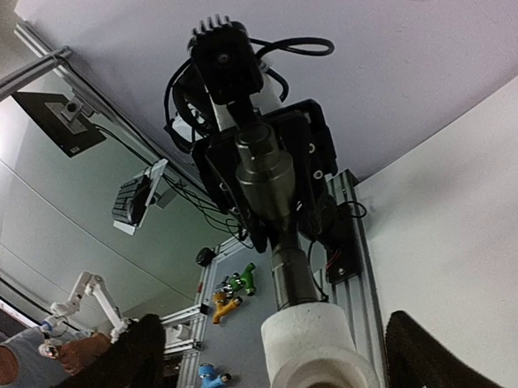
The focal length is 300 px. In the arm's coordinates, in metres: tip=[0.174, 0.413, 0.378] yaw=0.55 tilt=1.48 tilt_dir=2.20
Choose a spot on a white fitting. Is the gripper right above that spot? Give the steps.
White fitting: at (311, 353)
Where the gripper would land: (311, 342)
Offset right in the image ≈ 0.000 m
Offset up in the image ≈ -0.004 m
Image right, in the arm's axes = (cos(yaw), sin(yaw)) = (cos(0.55), sin(0.55)) = (0.853, 0.523)
Image up, in the arm's axes = (-sin(yaw), cos(yaw)) = (-0.523, 0.853)
Move = offset right × image right + offset up × image up = 0.000 × (0.853, 0.523) + (-0.004) × (-0.523, 0.853) = (0.002, -0.003) m
New position = tip + move = (0.174, 0.413) + (0.002, -0.003) = (0.176, 0.410) m
Length of the move = √(0.002² + (-0.003)²) = 0.004 m
Lined up (within 0.02 m)? 0.004 < 0.02, so yes
